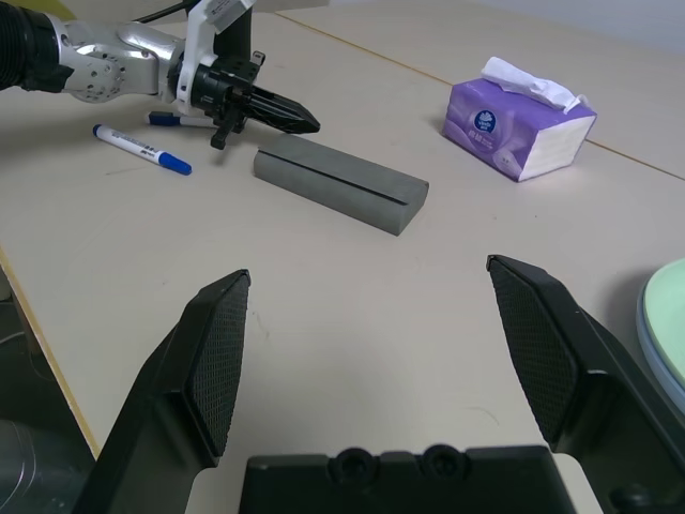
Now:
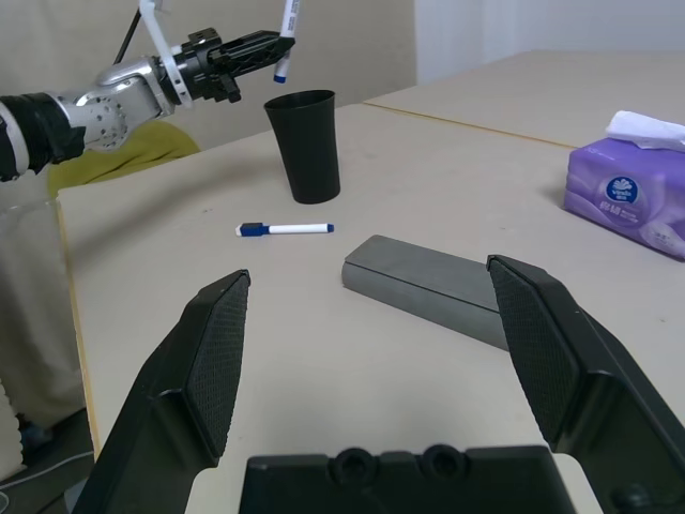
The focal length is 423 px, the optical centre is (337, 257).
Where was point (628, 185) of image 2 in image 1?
[490, 118]
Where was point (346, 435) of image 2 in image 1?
[256, 280]
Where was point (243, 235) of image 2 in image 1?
[152, 123]
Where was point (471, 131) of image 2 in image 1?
[375, 59]
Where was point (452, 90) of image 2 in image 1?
[362, 18]
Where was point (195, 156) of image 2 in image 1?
hidden
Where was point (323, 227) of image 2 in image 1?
hidden
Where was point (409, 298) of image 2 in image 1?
[312, 185]
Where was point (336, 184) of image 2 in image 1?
hidden
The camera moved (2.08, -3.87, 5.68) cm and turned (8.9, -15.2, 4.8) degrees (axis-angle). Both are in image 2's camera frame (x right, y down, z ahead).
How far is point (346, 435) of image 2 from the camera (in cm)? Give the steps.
In image 1: (256, 280)
Lens distortion: small
With the camera's turn undone = (256, 280) rotated by (-8.9, 15.2, -4.8) degrees = (374, 349)
Disparity in y = 349 - 435 = -86 px
Pixels from centre = 349 - 257 = 92 px
Depth = (focal length · move down - pixels from centre · move ahead) / disparity = (423 · (-3.87) - 92 · 5.68) / (-86) = (-1637.01 - 522.56) / (-86) = -2159.57 / (-86) = 25.1 cm
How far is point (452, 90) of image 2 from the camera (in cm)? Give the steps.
In image 1: (362, 18)
Lens distortion: small
With the camera's turn undone = (362, 18) rotated by (-8.9, 15.2, -4.8) degrees = (456, 84)
Disparity in y = 84 - 90 = -6 px, too small to triangulate
Depth by eye ≈ 88.3 cm
